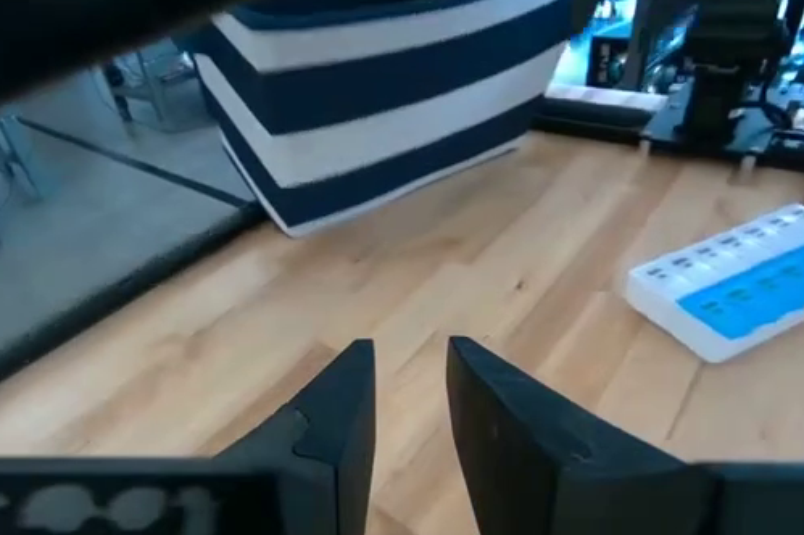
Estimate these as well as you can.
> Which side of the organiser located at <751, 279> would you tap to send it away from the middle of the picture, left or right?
left
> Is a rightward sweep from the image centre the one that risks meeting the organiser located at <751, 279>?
yes
